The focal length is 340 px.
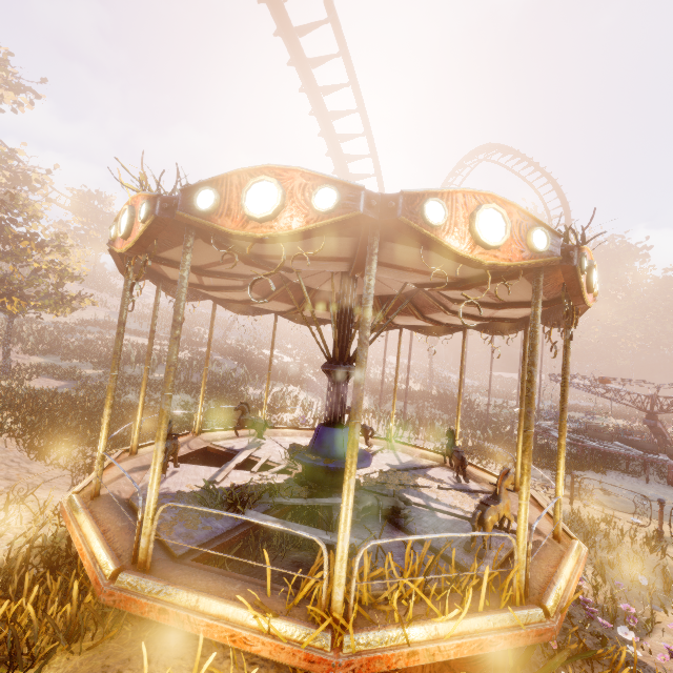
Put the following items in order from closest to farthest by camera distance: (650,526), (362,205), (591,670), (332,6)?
(362,205) → (591,670) → (650,526) → (332,6)

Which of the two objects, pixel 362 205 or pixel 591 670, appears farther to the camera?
pixel 591 670

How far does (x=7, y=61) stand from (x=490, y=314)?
3903 centimetres

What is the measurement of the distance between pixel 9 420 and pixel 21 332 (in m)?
15.4

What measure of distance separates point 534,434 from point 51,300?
24.8 meters

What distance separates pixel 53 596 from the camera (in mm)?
3896

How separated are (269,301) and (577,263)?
5.90m

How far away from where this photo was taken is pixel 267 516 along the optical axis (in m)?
4.65

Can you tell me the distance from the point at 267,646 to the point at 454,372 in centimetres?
6473

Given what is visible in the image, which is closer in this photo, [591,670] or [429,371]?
[591,670]

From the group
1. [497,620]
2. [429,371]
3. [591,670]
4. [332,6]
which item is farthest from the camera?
[429,371]

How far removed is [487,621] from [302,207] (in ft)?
12.9

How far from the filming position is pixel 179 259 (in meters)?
4.86

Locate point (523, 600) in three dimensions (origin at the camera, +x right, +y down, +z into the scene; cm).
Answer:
(175, 249, 316)

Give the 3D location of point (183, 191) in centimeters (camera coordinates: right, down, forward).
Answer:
(-144, -136, 317)

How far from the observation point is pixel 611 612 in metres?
5.53

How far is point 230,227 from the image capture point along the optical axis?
9.91ft

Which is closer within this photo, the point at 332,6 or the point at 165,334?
the point at 332,6

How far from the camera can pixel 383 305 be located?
767cm

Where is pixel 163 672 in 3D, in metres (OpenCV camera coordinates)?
(-1.37, 2.67, 2.67)

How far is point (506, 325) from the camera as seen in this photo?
7.63m

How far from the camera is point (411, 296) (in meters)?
7.16

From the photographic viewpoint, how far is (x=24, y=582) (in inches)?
166
